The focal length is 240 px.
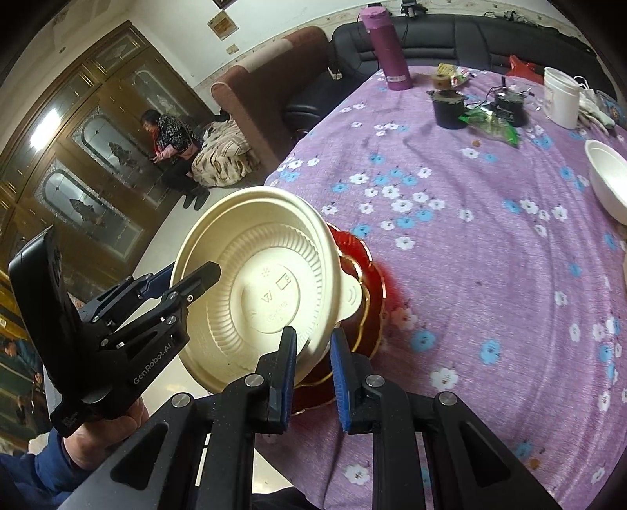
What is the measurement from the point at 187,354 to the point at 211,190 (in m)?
2.426

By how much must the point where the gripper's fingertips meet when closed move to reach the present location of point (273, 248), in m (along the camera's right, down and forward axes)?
(-0.029, -0.053, 0.055)

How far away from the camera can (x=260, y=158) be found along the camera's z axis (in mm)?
1445

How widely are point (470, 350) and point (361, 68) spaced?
5.265 feet

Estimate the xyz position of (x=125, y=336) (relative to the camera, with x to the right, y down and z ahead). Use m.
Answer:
(-0.118, 0.042, 0.116)

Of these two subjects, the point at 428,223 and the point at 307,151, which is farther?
the point at 307,151

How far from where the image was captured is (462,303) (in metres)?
0.196

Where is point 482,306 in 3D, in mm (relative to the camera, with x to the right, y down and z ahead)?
(166, 35, 185)

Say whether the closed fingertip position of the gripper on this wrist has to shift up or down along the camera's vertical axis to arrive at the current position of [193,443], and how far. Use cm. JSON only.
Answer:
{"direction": "down", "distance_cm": 1.9}

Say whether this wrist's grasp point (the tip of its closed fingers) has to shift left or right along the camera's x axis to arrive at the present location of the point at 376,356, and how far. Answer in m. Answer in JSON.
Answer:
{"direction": "right", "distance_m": 0.062}

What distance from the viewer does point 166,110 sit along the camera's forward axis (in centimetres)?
207.8

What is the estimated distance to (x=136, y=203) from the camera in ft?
7.285

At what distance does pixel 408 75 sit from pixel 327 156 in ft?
1.063

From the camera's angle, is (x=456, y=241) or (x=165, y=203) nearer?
(x=456, y=241)

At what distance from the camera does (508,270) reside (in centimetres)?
18.5

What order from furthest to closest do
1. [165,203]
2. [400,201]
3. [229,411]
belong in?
[165,203], [400,201], [229,411]

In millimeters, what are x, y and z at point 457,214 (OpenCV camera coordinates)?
(171, -65, 237)

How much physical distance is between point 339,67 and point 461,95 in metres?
1.357

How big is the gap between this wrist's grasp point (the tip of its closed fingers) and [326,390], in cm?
8.4

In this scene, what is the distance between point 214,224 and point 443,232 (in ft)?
0.761

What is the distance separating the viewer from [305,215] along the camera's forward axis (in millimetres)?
140

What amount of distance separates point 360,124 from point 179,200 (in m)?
2.864

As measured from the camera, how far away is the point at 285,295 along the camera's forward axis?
0.174m

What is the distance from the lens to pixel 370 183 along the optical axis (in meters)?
0.315

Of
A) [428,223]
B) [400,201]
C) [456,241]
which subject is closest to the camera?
[456,241]

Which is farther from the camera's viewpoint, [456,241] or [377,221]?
[377,221]

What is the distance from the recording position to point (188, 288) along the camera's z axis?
0.160 metres
